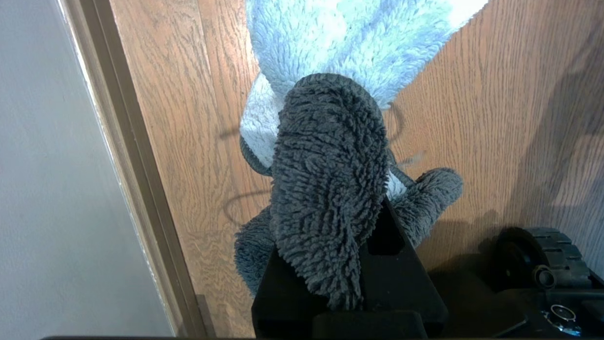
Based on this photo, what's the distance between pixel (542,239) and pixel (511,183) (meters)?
about 0.100 m
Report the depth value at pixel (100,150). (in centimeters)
about 43.3 cm
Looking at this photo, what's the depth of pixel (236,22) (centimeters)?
about 45.0 cm
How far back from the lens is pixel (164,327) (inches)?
about 22.0 in
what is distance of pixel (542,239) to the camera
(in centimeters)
about 46.2 cm
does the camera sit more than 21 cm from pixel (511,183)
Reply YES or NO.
YES
